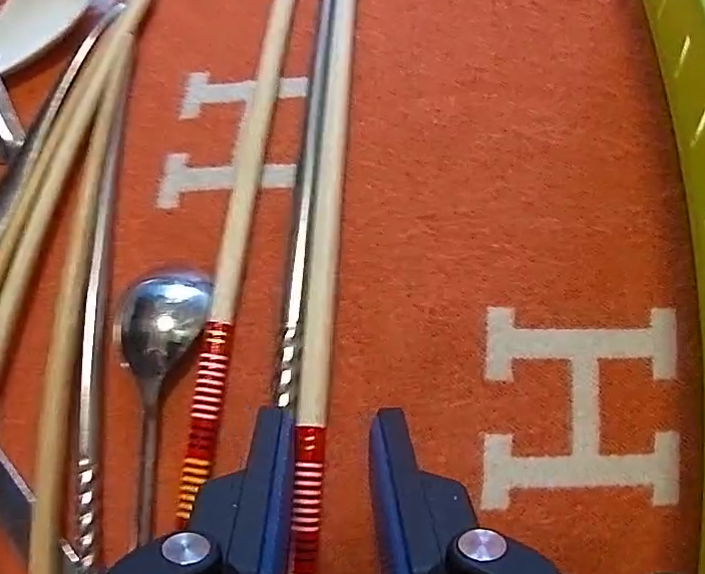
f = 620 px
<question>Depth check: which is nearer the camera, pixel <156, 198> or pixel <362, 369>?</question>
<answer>Pixel <362, 369></answer>
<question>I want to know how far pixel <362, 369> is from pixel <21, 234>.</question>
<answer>~10.6 cm</answer>
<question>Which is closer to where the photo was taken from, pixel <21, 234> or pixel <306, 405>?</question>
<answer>Pixel <306, 405></answer>
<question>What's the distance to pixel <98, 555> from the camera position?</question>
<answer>~13.2 cm</answer>
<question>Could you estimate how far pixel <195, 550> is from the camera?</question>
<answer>~7.6 cm</answer>
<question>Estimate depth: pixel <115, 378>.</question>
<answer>~14.6 cm</answer>
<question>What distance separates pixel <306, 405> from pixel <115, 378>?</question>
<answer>~5.1 cm</answer>
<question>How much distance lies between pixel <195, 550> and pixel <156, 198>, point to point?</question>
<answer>~10.8 cm</answer>
